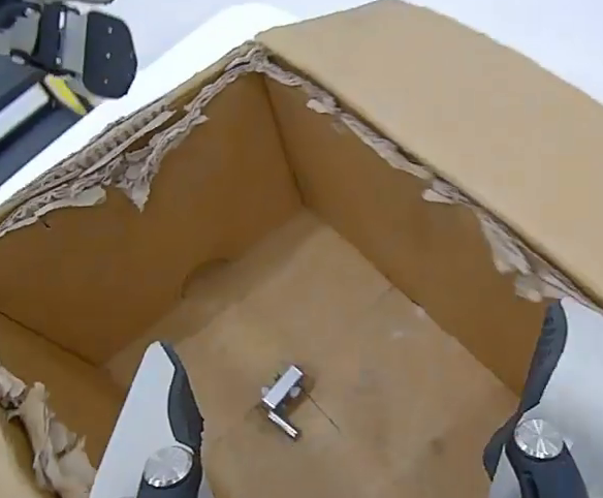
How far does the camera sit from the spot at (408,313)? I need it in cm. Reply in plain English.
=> Somewhere near 38.5 centimetres.
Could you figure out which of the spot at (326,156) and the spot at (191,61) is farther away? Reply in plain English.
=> The spot at (191,61) is the more distant one.
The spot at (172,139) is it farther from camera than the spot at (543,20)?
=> nope
